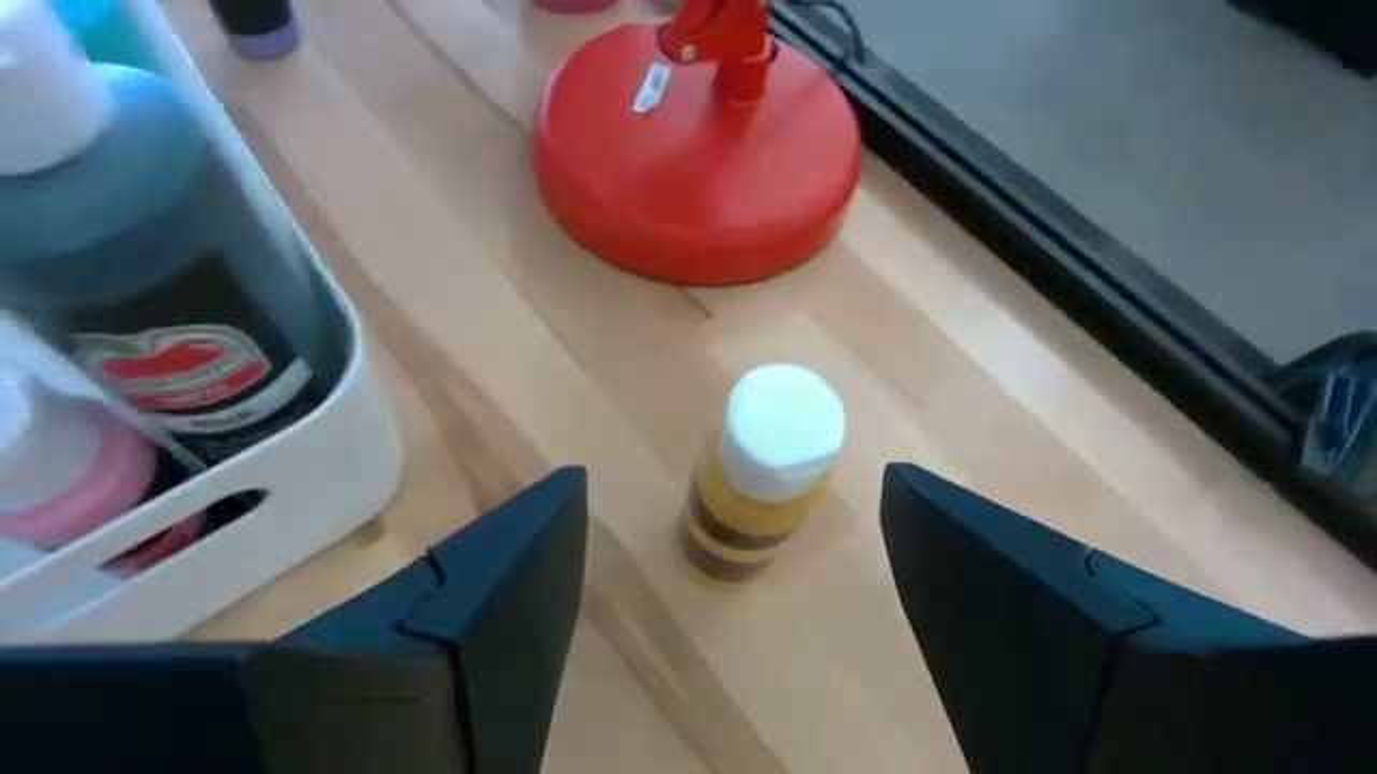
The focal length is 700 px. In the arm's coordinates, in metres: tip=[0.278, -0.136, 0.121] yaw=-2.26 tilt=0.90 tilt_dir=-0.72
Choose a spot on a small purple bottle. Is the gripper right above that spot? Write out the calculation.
Small purple bottle: at (261, 44)
Going straight down, the gripper lands at: (699, 651)
Gap right in the picture ≈ -0.209 m
Gap up in the picture ≈ 0.263 m
Picture right, in the arm's axes = (cos(yaw), sin(yaw)) = (cos(-2.26), sin(-2.26)) = (-0.636, -0.772)
Picture up, in the arm's axes = (-sin(yaw), cos(yaw)) = (0.772, -0.636)
Move = gap right × picture right + gap up × picture up = -0.209 × (-0.636, -0.772) + 0.263 × (0.772, -0.636) = (0.336, -0.006) m
Target = tip + move = (0.278, -0.136) + (0.336, -0.006) = (0.614, -0.142) m
Length of the move = √(0.336² + (-0.006)²) = 0.336 m
Lined up (within 0.02 m)? 0.336 ≥ 0.02, so no
